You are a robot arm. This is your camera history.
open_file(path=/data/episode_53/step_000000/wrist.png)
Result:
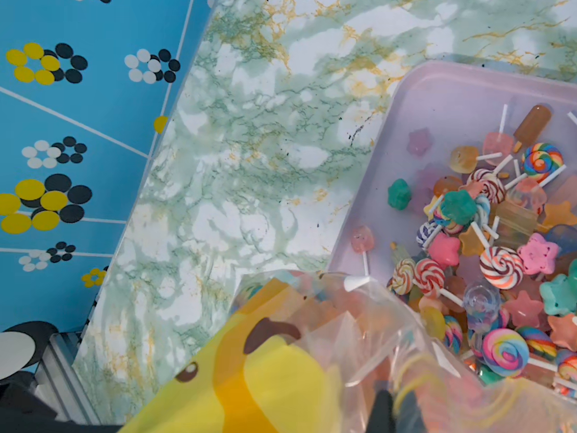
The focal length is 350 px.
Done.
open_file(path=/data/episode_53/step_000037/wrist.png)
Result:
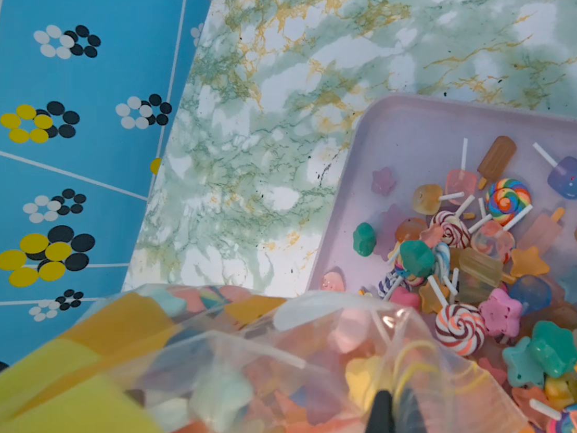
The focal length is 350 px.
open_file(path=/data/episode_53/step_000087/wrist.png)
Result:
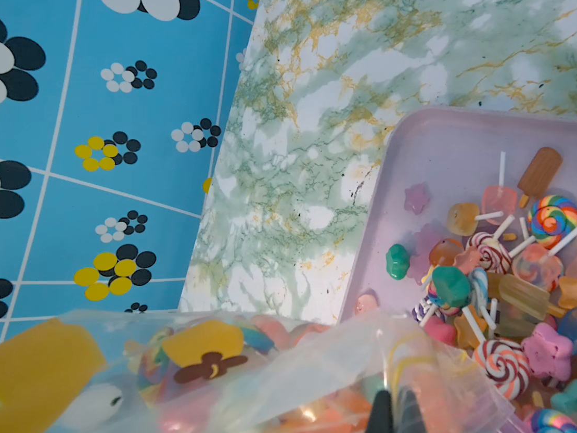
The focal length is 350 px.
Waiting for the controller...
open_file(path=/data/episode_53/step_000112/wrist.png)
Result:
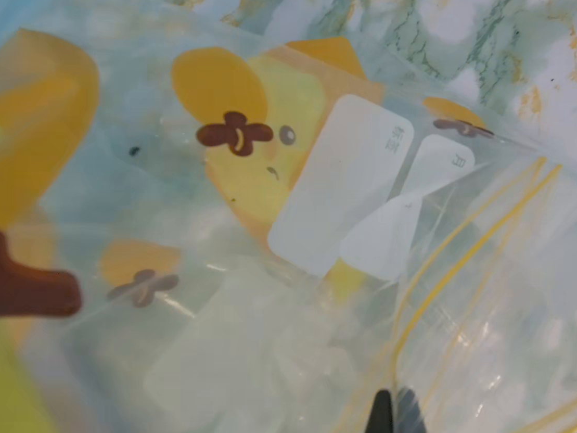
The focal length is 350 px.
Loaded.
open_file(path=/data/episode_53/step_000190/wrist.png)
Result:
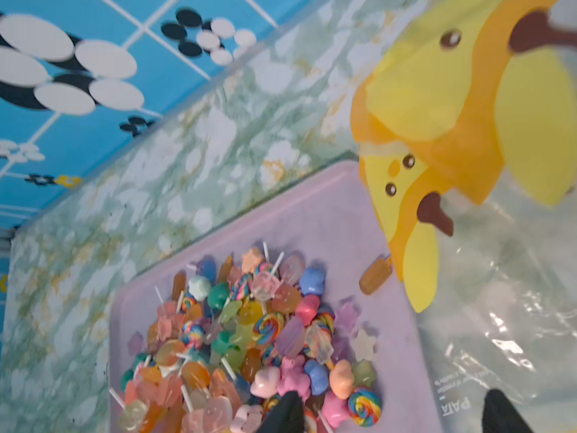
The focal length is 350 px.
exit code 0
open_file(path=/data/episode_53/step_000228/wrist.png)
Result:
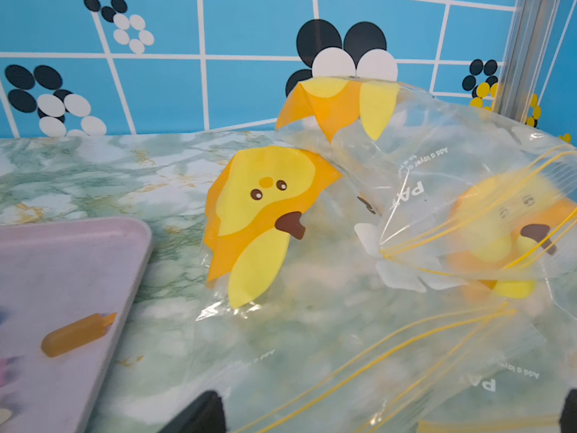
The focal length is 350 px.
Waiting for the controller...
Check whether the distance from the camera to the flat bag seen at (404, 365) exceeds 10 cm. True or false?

True.

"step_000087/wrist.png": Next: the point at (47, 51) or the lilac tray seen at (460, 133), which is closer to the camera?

The lilac tray seen at (460, 133).

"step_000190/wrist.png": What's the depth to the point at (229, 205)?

38.1 cm.

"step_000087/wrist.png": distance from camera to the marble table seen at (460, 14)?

23.9 cm.

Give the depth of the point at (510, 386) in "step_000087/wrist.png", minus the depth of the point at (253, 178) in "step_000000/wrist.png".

-26.3 cm.

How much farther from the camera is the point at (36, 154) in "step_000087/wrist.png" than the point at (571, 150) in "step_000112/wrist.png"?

39.2 cm.

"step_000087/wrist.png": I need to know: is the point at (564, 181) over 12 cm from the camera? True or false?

True.

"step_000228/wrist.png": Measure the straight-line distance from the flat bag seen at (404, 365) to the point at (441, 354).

2.5 cm.

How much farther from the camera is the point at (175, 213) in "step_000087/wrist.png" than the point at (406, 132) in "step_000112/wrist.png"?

46.1 cm.

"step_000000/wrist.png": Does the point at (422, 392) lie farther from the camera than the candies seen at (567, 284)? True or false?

False.

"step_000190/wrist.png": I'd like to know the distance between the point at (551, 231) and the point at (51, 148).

65.3 cm.

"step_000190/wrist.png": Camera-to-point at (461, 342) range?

20.9 cm.

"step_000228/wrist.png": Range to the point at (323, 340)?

21.6 cm.

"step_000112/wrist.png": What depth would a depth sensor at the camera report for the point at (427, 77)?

18.8 cm.

